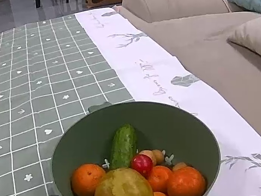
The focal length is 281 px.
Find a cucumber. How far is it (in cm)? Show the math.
Pixel: (123, 145)
Endpoints: (111, 145), (137, 149)
Size in pixels = √((137 - 111)² + (149 - 145)²) = 26 px
Real size ≈ 3.6 cm
Depth = focal length · real size / size in pixels = 281 · 3.6 / 26 = 38.9 cm
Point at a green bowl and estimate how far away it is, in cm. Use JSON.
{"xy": [195, 138], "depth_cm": 36.3}
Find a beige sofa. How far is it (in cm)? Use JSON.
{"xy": [208, 39], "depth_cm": 74.9}
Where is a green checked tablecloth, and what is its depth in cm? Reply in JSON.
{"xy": [9, 89], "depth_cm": 59.0}
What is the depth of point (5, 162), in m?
0.417
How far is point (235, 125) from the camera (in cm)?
47.4
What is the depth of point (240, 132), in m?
0.458
